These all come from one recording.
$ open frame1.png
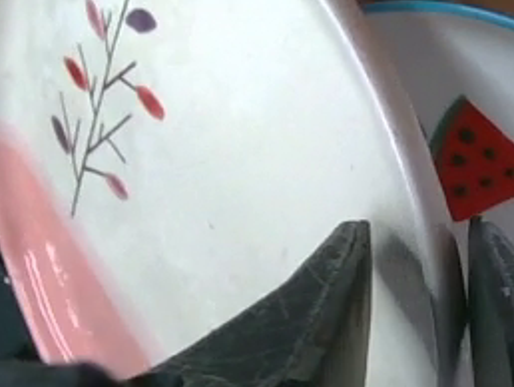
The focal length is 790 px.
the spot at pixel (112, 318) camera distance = 252 mm.
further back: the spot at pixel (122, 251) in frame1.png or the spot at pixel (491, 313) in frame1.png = The spot at pixel (122, 251) in frame1.png.
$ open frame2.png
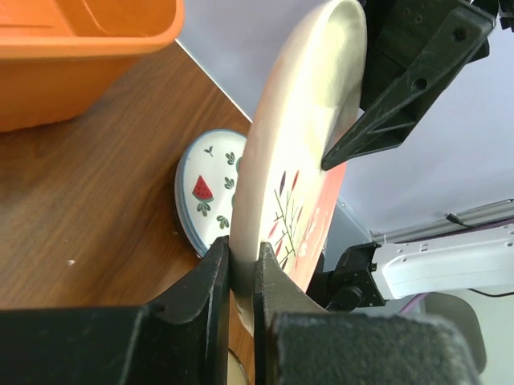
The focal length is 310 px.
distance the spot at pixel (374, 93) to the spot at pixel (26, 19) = 354 mm.
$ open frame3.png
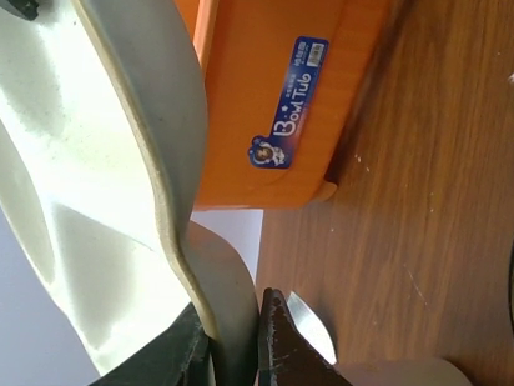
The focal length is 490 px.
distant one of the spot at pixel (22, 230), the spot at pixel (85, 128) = The spot at pixel (22, 230).
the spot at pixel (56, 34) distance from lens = 171 mm.
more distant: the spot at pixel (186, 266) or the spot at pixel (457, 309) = The spot at pixel (457, 309).
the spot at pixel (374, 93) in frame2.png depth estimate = 251 mm.
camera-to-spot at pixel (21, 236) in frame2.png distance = 271 mm.
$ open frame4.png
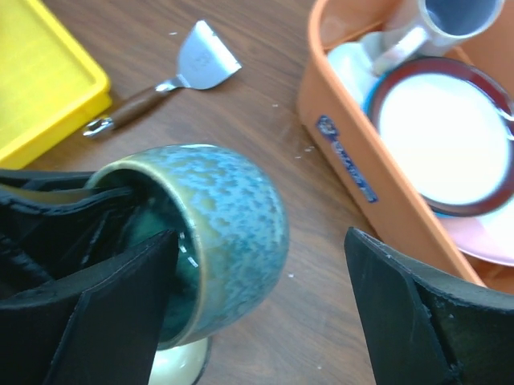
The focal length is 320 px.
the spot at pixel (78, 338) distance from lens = 71 mm.
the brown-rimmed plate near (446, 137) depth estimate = 383 mm.
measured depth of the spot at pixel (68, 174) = 164 mm.
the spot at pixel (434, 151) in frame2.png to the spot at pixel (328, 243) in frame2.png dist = 276 mm.
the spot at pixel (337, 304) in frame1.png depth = 104 mm.
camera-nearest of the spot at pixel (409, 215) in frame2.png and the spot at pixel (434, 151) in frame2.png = The spot at pixel (434, 151) in frame2.png.
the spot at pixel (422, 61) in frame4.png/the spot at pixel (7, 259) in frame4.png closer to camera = The spot at pixel (7, 259) in frame4.png.
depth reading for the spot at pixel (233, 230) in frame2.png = 118 mm.
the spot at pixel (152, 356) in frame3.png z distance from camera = 89 mm.
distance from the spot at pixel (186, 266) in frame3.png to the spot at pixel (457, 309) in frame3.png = 266 mm.
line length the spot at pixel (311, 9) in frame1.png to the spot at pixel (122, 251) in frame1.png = 116 mm.
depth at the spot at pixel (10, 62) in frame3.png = 185 mm.
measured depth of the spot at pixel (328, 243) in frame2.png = 641 mm.
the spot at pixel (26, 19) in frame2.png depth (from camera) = 320 mm.
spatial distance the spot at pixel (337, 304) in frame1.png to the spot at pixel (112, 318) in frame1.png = 159 mm.
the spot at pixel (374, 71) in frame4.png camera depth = 413 mm.
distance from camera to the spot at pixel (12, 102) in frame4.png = 426 mm.
